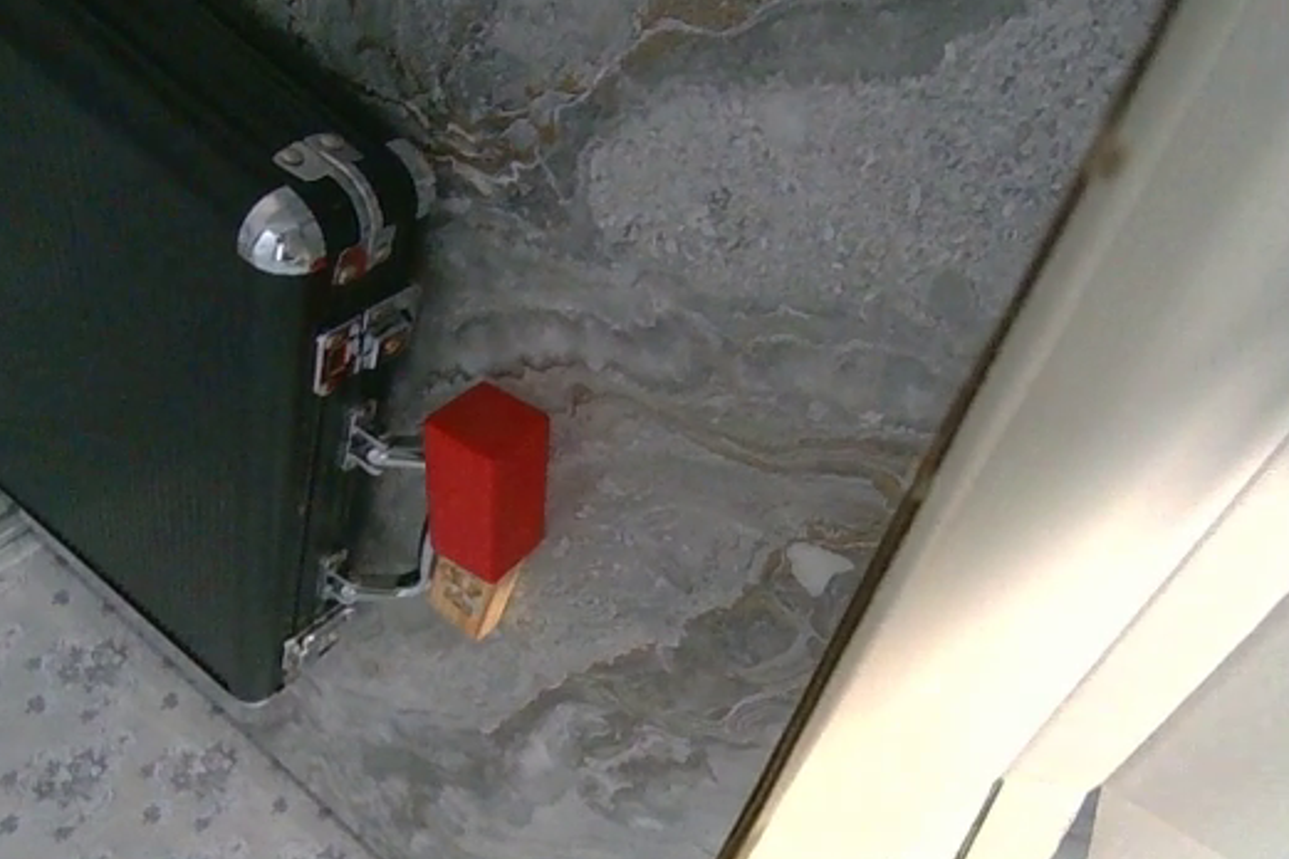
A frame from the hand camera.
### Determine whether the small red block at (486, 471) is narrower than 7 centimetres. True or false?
true

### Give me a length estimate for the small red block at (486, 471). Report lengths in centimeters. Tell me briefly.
In real life, the small red block at (486, 471) is about 6.6 centimetres long.

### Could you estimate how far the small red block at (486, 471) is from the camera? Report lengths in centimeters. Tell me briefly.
The distance between the lens and the small red block at (486, 471) is 30.6 centimetres.

